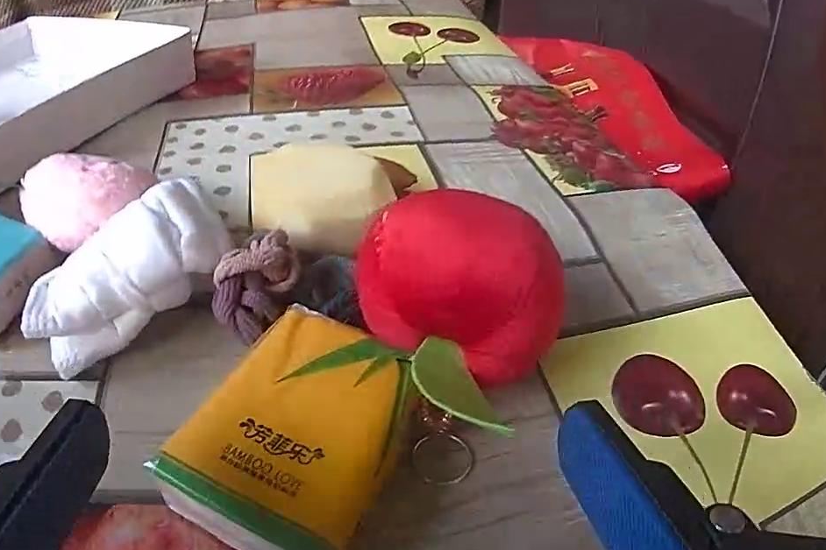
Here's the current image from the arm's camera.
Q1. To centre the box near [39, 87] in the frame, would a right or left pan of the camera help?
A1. left

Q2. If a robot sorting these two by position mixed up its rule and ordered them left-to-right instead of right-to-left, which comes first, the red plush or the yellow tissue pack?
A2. the yellow tissue pack

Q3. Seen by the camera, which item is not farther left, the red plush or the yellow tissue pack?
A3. the red plush

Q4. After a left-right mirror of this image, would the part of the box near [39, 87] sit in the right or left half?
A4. right

